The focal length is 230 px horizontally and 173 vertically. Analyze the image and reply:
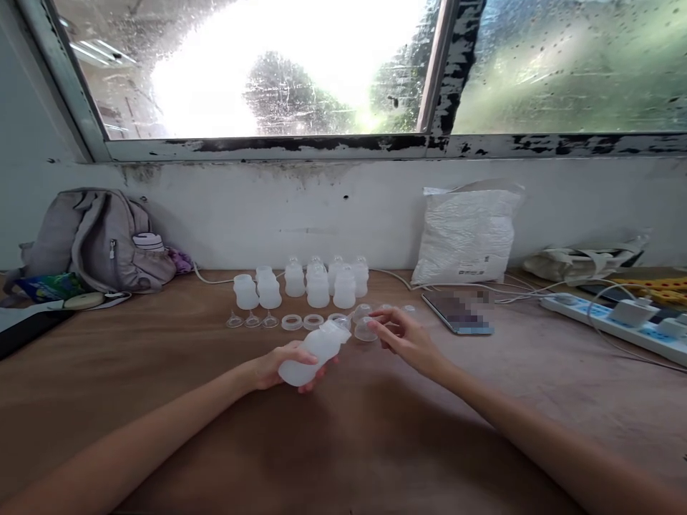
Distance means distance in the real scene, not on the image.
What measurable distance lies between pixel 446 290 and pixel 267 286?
18.31 inches

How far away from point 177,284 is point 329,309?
1.587ft

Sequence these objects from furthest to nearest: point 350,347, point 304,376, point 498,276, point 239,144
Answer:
point 498,276
point 239,144
point 350,347
point 304,376

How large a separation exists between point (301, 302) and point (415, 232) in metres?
0.42

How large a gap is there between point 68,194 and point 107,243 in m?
0.20

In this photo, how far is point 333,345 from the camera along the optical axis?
0.991 feet

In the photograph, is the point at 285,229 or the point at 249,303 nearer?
the point at 249,303

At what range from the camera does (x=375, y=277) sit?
719 millimetres

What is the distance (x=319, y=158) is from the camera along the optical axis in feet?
2.04

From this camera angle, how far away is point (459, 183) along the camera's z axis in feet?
2.14

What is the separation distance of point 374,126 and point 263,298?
588.6 cm

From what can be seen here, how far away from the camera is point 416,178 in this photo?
628 millimetres

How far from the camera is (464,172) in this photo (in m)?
0.65

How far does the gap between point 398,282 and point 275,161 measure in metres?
0.55

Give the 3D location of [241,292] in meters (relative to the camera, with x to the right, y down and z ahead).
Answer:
(-0.231, 0.106, 0.481)

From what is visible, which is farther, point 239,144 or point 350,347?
point 239,144

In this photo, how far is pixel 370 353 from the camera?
0.41 m

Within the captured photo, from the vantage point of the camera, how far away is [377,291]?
2.041ft

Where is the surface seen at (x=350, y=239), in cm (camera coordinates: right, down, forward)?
(1.9, -7.2, 69.1)

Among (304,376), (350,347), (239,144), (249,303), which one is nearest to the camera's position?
(304,376)

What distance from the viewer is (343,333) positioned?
0.997ft

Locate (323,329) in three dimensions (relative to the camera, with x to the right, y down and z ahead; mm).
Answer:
(-28, 127, 301)
